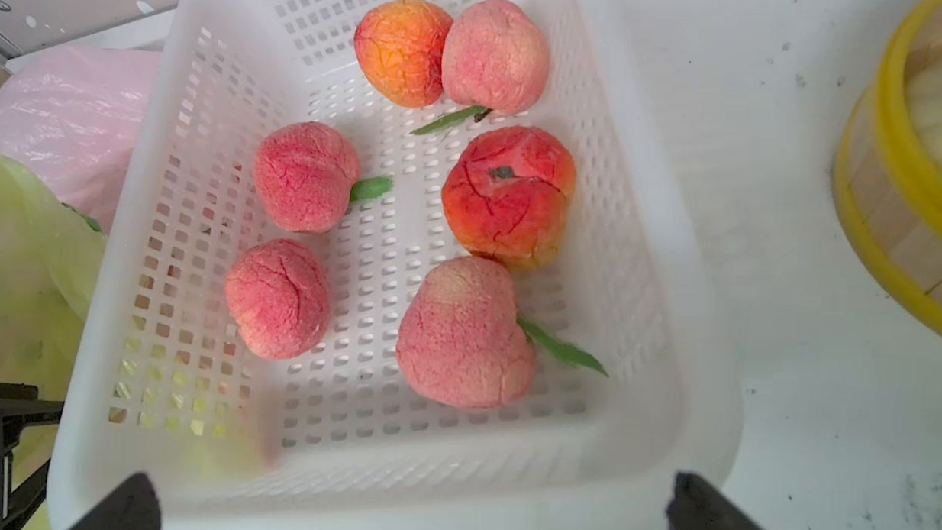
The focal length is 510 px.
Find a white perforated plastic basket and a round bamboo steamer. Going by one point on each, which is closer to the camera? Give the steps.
White perforated plastic basket: at (387, 515), depth: about 16.6 cm
Round bamboo steamer: at (890, 117), depth: about 20.1 cm
Compare the depths: 16.6 < 20.1
Answer: white perforated plastic basket
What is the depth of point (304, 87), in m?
0.416
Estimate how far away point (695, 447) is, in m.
0.145
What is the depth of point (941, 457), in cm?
19.8
